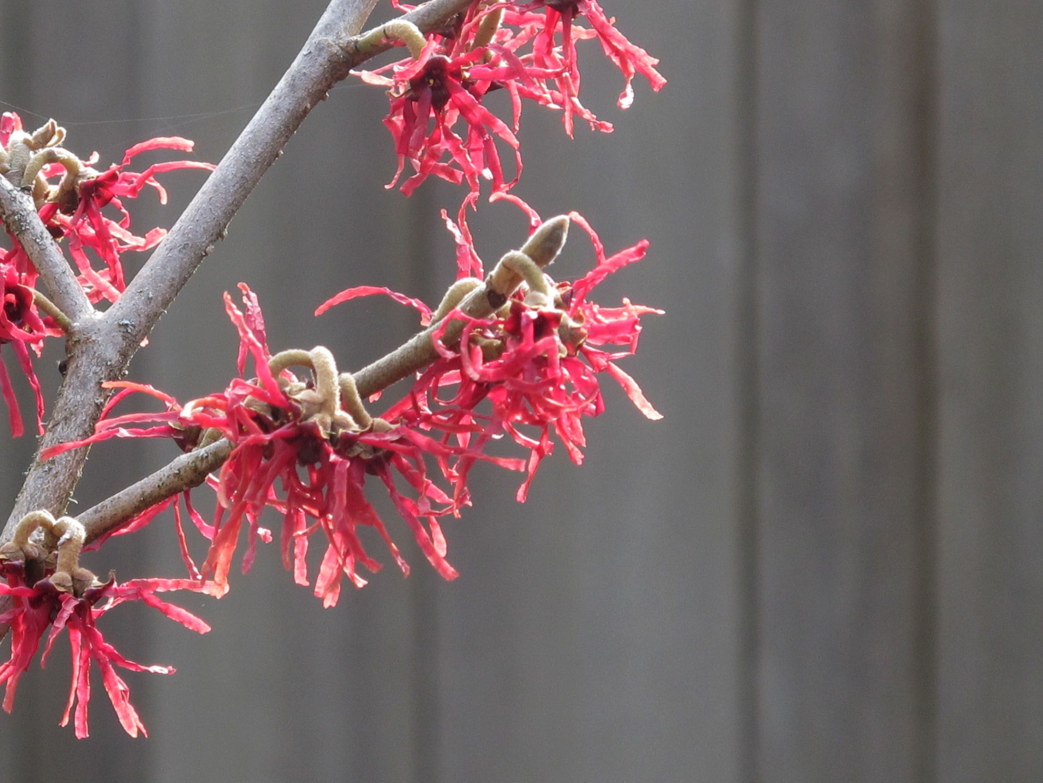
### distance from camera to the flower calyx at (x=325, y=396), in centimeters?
20.4 cm.

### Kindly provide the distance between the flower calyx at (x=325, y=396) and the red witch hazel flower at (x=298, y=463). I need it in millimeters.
About 8 mm.

